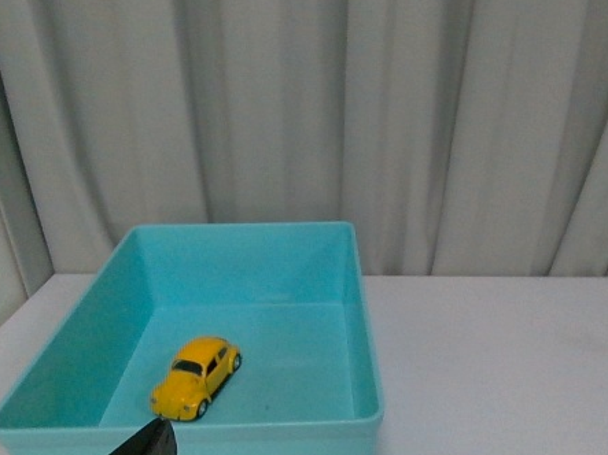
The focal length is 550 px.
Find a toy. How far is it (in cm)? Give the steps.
Location: (203, 365)
Edges: (172, 362), (215, 394)
Apparent size = √((215 − 172)² + (394 − 362)²) = 54 px
Real size ≈ 4.6 cm
Distance = focal length × real size ÷ apparent size = 550 × 4.6 ÷ 54 = 46.9 cm
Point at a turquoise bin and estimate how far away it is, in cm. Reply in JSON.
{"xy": [304, 296], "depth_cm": 63.2}
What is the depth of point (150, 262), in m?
0.601
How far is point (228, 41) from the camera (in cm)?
54.2
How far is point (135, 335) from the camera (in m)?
0.559
